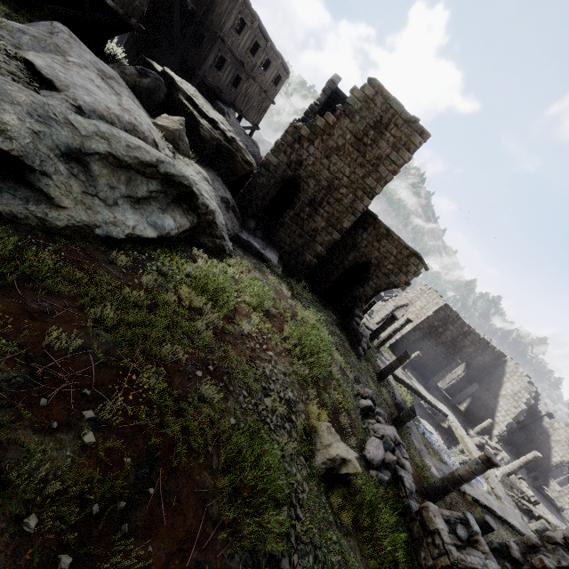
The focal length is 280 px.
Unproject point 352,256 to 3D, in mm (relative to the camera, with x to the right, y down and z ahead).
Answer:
(4355, -1793, 18219)

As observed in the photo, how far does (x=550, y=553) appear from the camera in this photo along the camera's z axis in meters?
8.00

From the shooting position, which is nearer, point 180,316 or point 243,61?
point 180,316

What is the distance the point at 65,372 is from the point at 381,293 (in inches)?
1463

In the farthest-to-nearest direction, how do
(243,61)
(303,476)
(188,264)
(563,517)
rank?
1. (563,517)
2. (243,61)
3. (188,264)
4. (303,476)

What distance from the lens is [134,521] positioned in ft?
9.80

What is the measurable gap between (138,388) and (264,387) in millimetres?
3176

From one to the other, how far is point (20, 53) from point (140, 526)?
1086 centimetres

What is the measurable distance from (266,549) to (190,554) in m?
1.21

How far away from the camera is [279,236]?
1684cm

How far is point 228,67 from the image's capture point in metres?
22.4

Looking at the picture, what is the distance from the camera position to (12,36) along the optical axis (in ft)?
26.4

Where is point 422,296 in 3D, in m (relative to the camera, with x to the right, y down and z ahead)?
(14.28, 1.24, 29.39)

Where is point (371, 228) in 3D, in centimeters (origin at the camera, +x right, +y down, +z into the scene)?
(535, -343, 1755)

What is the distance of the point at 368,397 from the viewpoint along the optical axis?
11883mm

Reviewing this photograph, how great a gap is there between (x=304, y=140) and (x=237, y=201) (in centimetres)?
481

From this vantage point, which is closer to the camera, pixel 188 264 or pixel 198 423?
pixel 198 423

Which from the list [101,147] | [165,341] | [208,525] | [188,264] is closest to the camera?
[208,525]

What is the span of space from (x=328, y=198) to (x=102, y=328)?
1385 centimetres

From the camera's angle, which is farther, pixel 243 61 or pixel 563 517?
pixel 563 517

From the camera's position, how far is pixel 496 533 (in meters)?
14.5

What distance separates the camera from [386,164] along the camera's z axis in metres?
15.2

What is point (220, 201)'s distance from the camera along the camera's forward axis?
1312 cm
